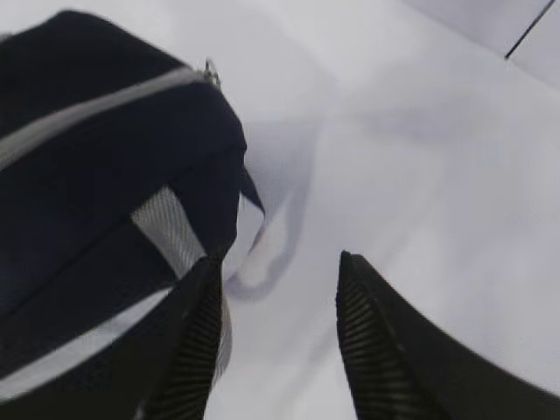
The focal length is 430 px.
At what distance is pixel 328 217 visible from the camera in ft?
1.265

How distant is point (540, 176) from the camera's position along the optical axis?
39.2 centimetres

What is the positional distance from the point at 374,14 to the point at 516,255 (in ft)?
0.895

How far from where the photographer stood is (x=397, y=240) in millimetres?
377

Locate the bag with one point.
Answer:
(87, 157)

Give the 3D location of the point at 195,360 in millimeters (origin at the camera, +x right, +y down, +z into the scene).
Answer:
(-18, 34, 89)

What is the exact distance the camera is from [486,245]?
374 millimetres

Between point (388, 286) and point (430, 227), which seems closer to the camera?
point (388, 286)

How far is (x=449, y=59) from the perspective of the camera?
1.412 feet

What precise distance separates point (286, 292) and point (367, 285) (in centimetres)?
27.6

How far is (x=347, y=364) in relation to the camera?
109mm

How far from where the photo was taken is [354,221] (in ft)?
1.258

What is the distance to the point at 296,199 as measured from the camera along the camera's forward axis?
1.283 ft

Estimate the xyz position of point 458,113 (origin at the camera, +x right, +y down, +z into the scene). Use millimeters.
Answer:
(168, -77, 412)

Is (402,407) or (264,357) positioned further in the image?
(264,357)

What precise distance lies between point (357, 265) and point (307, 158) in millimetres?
299

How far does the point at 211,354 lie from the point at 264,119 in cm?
33.1

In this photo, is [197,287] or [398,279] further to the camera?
[398,279]
